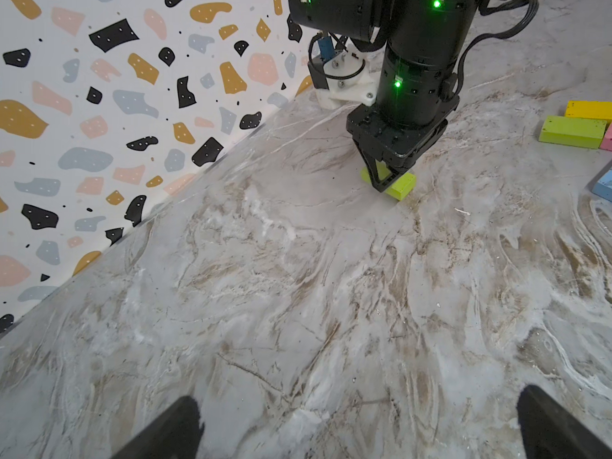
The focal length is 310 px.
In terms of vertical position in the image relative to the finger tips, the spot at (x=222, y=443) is further down.
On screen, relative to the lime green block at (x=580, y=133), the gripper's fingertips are lower.
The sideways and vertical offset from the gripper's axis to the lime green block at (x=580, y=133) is 26.6 cm right and 2.7 cm up.
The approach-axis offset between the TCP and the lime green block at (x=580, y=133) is 30.0 cm.
